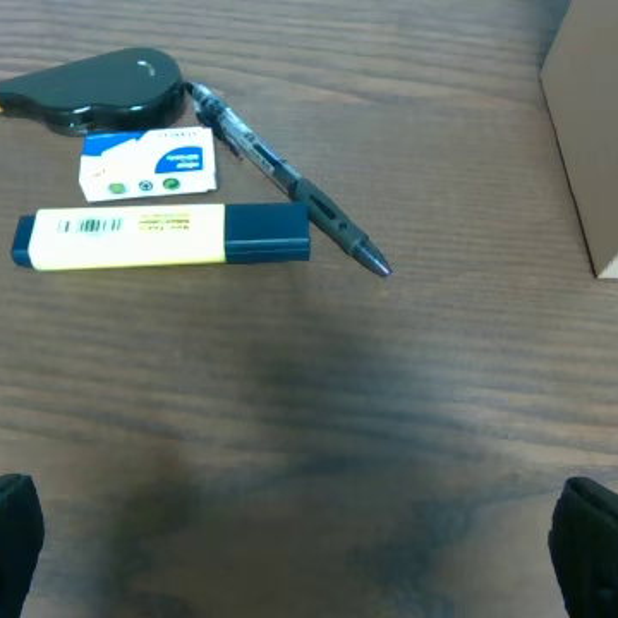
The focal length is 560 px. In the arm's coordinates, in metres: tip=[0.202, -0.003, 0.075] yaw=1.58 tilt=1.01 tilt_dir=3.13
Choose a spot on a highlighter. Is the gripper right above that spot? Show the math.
Highlighter: at (119, 237)
Spot straight below the gripper: (279, 572)
Gap right in the picture ~ -0.065 m
Gap up in the picture ~ 0.116 m
Picture right, in the arm's axes = (cos(yaw), sin(yaw)) = (cos(1.58), sin(1.58)) = (-0.009, 1.000)
Picture up, in the arm's axes = (-sin(yaw), cos(yaw)) = (-1.000, -0.009)
Move = gap right * picture right + gap up * picture up = -0.065 * (-0.009, 1.000) + 0.116 * (-1.000, -0.009) = (-0.115, -0.066) m
Goal = tip + move = (0.202, -0.003) + (-0.115, -0.066) = (0.087, -0.069) m
Length of the move = sqrt((-0.115)**2 + (-0.066)**2) = 0.133 m
Lined up (within 0.02 m)? 0.133 >= 0.02, so no
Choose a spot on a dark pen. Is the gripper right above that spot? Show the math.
Dark pen: at (217, 117)
Spot straight below the gripper: (279, 572)
Gap right in the picture ~ -0.033 m
Gap up in the picture ~ 0.192 m
Picture right, in the arm's axes = (cos(yaw), sin(yaw)) = (cos(1.58), sin(1.58)) = (-0.009, 1.000)
Picture up, in the arm's axes = (-sin(yaw), cos(yaw)) = (-1.000, -0.009)
Move = gap right * picture right + gap up * picture up = -0.033 * (-0.009, 1.000) + 0.192 * (-1.000, -0.009) = (-0.192, -0.035) m
Goal = tip + move = (0.202, -0.003) + (-0.192, -0.035) = (0.010, -0.038) m
Length of the move = sqrt((-0.192)**2 + (-0.035)**2) = 0.195 m
Lined up (within 0.02 m)? 0.195 >= 0.02, so no
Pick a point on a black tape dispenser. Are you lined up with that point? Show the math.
Black tape dispenser: at (114, 91)
Spot straight below the gripper: (279, 572)
Gap right in the picture ~ -0.080 m
Gap up in the picture ~ 0.197 m
Picture right, in the arm's axes = (cos(yaw), sin(yaw)) = (cos(1.58), sin(1.58)) = (-0.009, 1.000)
Picture up, in the arm's axes = (-sin(yaw), cos(yaw)) = (-1.000, -0.009)
Move = gap right * picture right + gap up * picture up = -0.080 * (-0.009, 1.000) + 0.197 * (-1.000, -0.009) = (-0.196, -0.082) m
Goal = tip + move = (0.202, -0.003) + (-0.196, -0.082) = (0.006, -0.085) m
Length of the move = sqrt((-0.196)**2 + (-0.082)**2) = 0.212 m
Lined up (within 0.02 m)? 0.212 >= 0.02, so no
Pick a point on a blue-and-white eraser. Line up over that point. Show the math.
Blue-and-white eraser: at (141, 163)
Spot straight below the gripper: (279, 572)
Gap right in the picture ~ -0.062 m
Gap up in the picture ~ 0.154 m
Picture right, in the arm's axes = (cos(yaw), sin(yaw)) = (cos(1.58), sin(1.58)) = (-0.009, 1.000)
Picture up, in the arm's axes = (-sin(yaw), cos(yaw)) = (-1.000, -0.009)
Move = gap right * picture right + gap up * picture up = -0.062 * (-0.009, 1.000) + 0.154 * (-1.000, -0.009) = (-0.153, -0.063) m
Goal = tip + move = (0.202, -0.003) + (-0.153, -0.063) = (0.049, -0.066) m
Length of the move = sqrt((-0.153)**2 + (-0.063)**2) = 0.165 m
Lined up already (within 0.02 m)? 0.165 >= 0.02, so no
